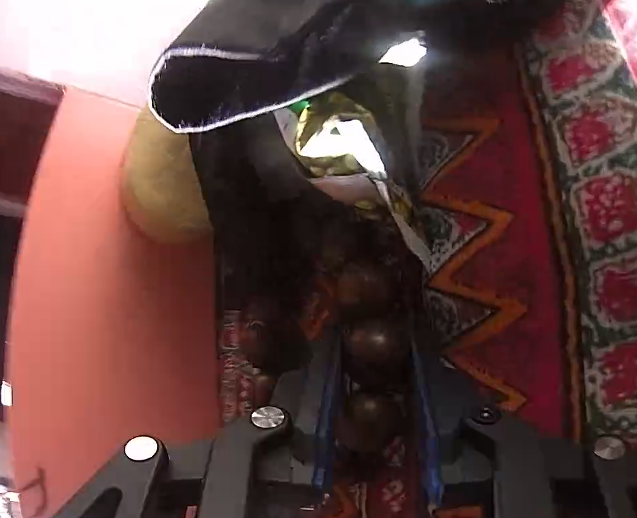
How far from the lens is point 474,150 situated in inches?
4.84

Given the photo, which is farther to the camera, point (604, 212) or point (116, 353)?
point (116, 353)

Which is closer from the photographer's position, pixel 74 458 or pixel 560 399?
pixel 560 399

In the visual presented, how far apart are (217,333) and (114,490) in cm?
20.0

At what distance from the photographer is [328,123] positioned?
12.1 cm

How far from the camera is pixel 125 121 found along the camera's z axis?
0.267 metres

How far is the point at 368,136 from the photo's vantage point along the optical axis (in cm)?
12.1

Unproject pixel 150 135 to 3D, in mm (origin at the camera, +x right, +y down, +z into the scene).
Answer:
(-106, -74, 235)

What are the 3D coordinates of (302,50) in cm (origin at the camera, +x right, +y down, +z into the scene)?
(-0.6, -5.8, 10.6)

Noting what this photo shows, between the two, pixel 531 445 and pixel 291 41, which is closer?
pixel 531 445

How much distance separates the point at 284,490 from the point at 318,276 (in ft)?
0.380

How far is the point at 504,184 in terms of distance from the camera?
4.43 inches

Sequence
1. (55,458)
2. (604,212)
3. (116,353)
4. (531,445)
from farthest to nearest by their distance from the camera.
(116,353)
(55,458)
(604,212)
(531,445)

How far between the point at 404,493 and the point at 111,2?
2.705 ft

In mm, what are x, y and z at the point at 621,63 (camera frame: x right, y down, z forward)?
(81, -52, 81)

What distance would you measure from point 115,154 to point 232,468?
25.1cm

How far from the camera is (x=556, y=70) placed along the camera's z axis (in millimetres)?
99

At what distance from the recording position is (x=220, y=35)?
10.4 centimetres

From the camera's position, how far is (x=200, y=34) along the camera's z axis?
0.342 feet

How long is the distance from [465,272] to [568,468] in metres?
0.070

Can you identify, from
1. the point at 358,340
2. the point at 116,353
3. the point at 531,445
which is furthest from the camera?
the point at 116,353

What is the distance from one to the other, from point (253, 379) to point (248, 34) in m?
0.165

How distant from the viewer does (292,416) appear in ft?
0.280
